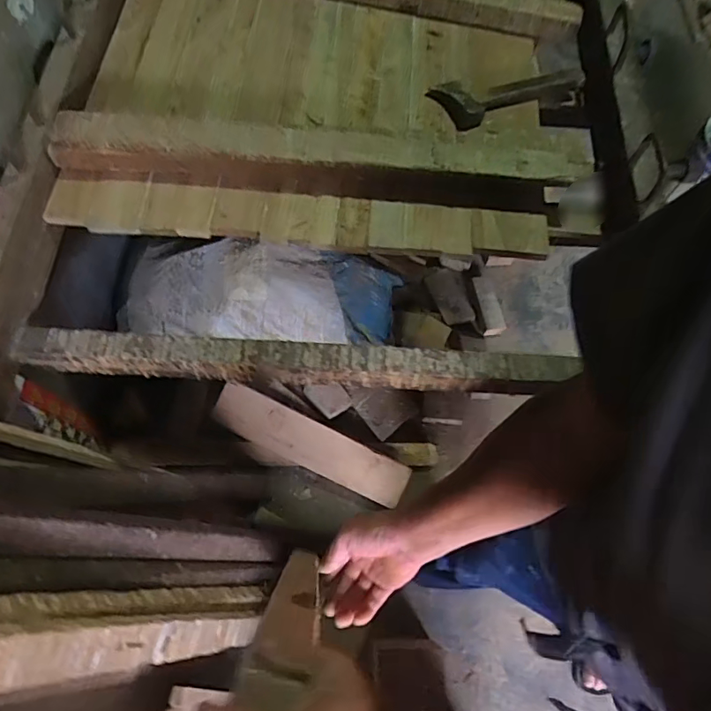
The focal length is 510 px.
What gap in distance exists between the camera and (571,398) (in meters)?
0.436

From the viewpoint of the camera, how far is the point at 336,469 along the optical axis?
1370mm

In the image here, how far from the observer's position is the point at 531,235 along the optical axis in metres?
0.858

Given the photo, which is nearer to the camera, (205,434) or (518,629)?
(518,629)

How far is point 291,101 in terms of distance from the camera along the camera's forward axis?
921mm

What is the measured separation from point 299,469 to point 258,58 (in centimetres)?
98.8

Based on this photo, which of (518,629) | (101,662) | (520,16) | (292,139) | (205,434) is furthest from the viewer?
(205,434)

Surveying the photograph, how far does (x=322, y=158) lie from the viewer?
2.791ft

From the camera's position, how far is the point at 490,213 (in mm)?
873

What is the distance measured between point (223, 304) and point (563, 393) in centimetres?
98.0

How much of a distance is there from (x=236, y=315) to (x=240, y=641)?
734 mm

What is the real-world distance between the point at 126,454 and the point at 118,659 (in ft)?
2.269

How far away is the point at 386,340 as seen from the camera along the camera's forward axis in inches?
56.94

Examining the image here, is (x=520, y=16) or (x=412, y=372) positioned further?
(x=520, y=16)

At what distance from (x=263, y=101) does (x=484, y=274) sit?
857mm

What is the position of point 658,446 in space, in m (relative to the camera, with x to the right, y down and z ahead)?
(0.168, 0.051, 0.281)

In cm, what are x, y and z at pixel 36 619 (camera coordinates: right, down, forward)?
(-40.1, 33.3, 64.0)

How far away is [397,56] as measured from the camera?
39.28 inches

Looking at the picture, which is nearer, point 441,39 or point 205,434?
point 441,39

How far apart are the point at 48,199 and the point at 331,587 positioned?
2.595 feet

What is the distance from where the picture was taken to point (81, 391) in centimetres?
128.2

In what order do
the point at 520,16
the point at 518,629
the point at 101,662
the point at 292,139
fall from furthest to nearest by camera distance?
the point at 518,629
the point at 520,16
the point at 292,139
the point at 101,662

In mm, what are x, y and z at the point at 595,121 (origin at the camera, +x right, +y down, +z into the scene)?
(503, -490, 1065)
